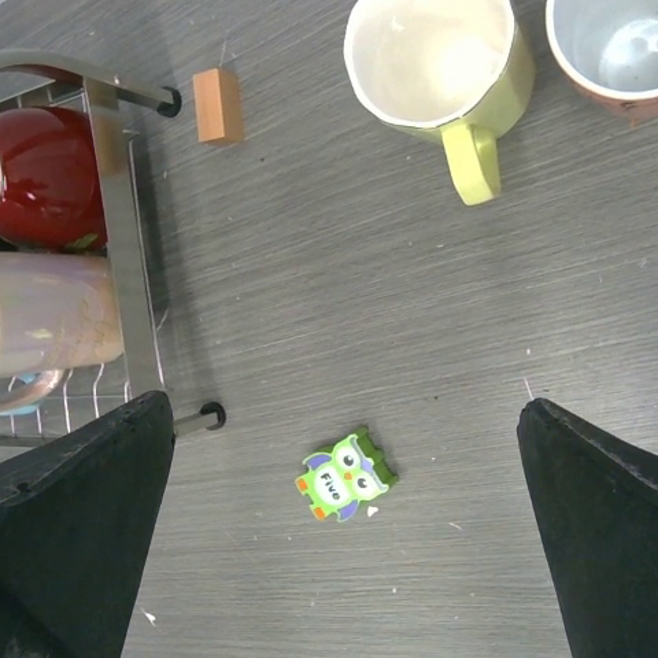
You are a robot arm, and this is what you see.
Q1. Which side of the patterned beige cup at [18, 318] are the gripper jaws on in the image, right or left? Format: JSON
A1. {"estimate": "right"}

Q2. Which object has the larger distance to the gripper's fingertips, the red mug at [26, 181] or the yellow mug at [442, 71]? Format: JSON
A2. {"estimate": "red mug"}

Q3. Relative to the photo, should the red mug at [26, 181] be pushed down or up so it arrives at the patterned beige cup? Format: JSON
A3. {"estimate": "down"}

